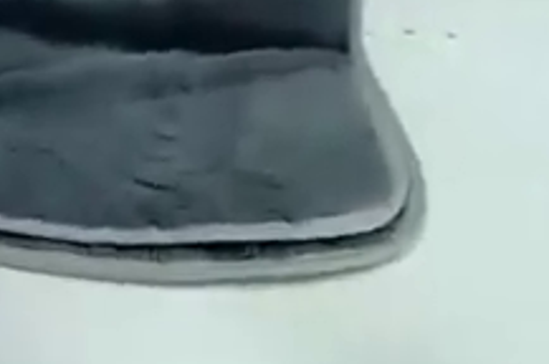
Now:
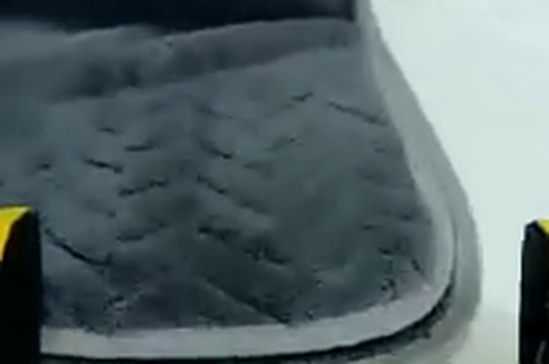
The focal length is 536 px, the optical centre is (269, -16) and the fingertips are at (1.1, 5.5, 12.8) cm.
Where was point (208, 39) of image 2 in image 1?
[237, 60]
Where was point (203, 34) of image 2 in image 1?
[234, 56]
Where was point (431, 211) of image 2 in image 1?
[395, 175]
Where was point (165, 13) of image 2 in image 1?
[203, 44]
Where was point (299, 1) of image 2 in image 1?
[305, 36]
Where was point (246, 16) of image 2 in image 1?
[265, 44]
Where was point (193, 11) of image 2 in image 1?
[226, 40]
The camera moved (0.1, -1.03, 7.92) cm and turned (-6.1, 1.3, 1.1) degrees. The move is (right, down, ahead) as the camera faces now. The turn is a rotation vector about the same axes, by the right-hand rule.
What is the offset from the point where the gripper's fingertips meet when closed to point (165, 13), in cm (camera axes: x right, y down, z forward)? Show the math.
Same point in image 1: (203, 44)
Lens distortion: small
Corrected for the turn = (203, 44) rotated by (6.1, -1.3, -1.1) degrees = (192, -12)
Disparity in x = 192 − 165 = 27 px
Pixels from centre = 192 − 269 = -77 px
Depth = (focal length × move right − pixels from centre × move ahead) ÷ disparity = (536 × 0.1 − (-77) × 7.92) ÷ 27 = (53.6 − (-609.84)) ÷ 27 = 663.44 ÷ 27 = 24.6 cm
Right of the camera = (x − centre x) × depth ÷ focal length = (165 − 269) × 24.6 ÷ 536 = -4.8 cm
Down from the camera = (y − centre y) × depth ÷ focal length = (13 − (-16)) × 24.6 ÷ 536 = 1.3 cm
Offset = (right, down, depth) − fingertips = (-4.8, 1.3, 24.6) − (1.1, 5.5, 12.8) = (-5.9, -4.2, 11.8) cm
Would closing now pinch that exact spot? no
